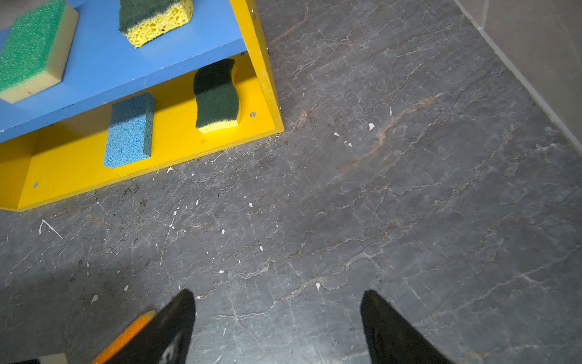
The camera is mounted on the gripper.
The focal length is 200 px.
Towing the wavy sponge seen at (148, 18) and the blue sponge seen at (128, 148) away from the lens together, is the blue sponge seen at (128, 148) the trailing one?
no
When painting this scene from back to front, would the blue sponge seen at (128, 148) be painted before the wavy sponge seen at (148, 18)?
yes
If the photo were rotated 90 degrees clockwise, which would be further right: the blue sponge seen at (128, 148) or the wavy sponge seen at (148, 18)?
the wavy sponge
